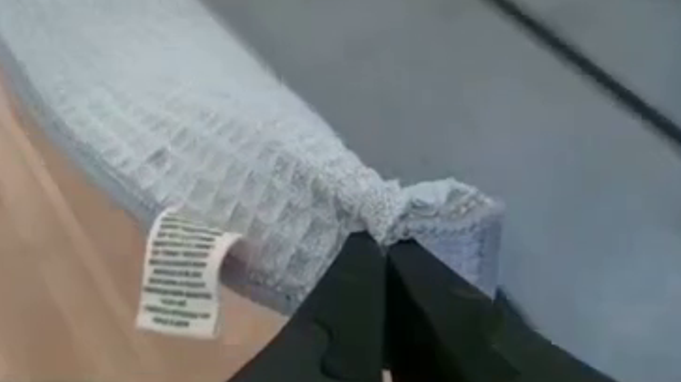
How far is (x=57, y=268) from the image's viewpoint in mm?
474

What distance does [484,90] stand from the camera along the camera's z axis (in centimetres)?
179.1

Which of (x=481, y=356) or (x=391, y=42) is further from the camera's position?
(x=391, y=42)

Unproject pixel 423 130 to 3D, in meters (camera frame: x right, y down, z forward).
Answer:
(0.226, -0.170, 1.693)

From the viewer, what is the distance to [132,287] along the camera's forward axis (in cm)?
47.2

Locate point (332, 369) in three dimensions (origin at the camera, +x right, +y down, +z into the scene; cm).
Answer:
(-0.1, 1.8, 6.2)

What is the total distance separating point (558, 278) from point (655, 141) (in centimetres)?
57.0

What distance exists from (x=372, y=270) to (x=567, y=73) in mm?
1930

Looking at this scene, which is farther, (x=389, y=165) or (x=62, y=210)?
(x=389, y=165)

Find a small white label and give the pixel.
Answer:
[182,276]

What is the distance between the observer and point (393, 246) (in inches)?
3.92

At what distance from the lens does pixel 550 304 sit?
1.475 meters

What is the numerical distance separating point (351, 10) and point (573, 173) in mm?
825

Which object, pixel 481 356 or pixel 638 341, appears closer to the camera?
pixel 481 356

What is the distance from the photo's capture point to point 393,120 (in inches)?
66.73

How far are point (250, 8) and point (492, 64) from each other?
76.4 centimetres

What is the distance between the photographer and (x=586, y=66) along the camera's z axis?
1.893 metres

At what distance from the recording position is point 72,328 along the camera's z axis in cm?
45.1
